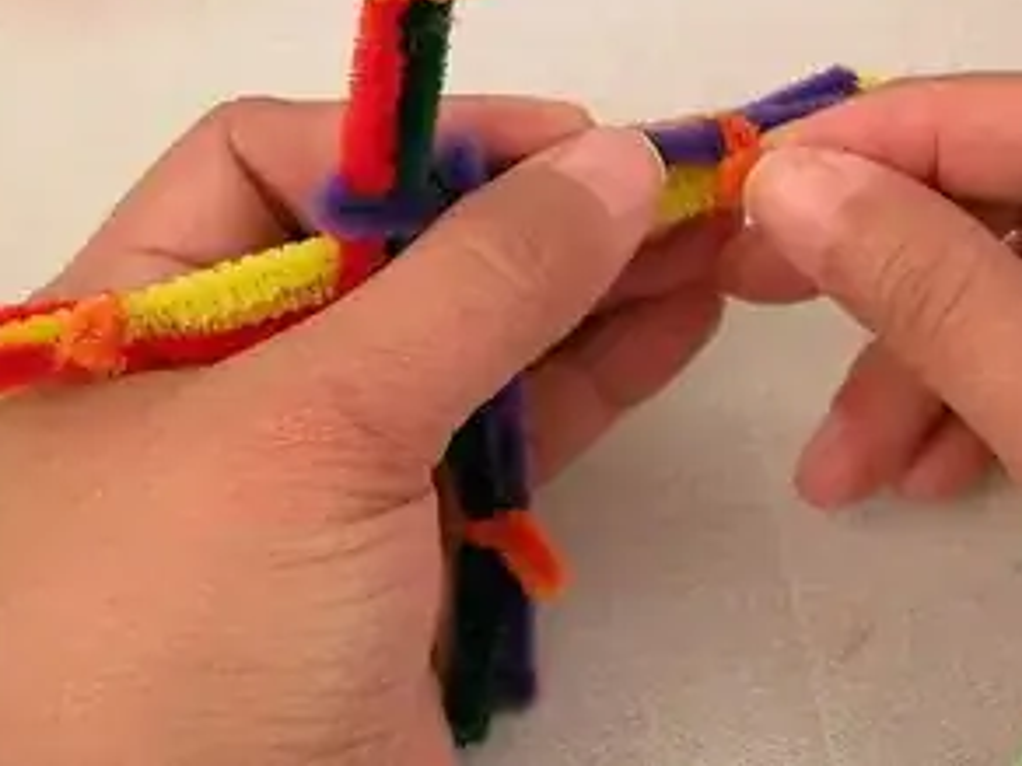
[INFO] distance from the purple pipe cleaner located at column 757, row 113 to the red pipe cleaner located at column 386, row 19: 10.2 cm
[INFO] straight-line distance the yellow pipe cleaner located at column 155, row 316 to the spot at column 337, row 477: 4.7 cm
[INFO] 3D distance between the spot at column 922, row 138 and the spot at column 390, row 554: 12.4 cm
